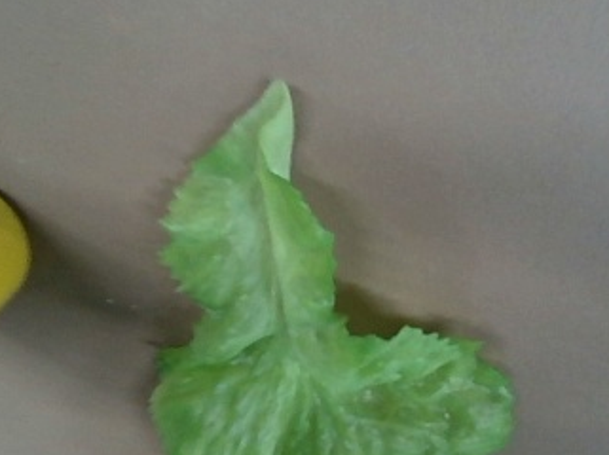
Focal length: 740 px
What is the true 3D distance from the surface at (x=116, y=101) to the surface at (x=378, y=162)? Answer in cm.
~8.1 centimeters
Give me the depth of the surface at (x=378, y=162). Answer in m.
Looks like 0.228 meters.
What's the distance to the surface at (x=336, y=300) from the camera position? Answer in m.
Somewhere near 0.246 meters.
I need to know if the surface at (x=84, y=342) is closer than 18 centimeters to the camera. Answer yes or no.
No
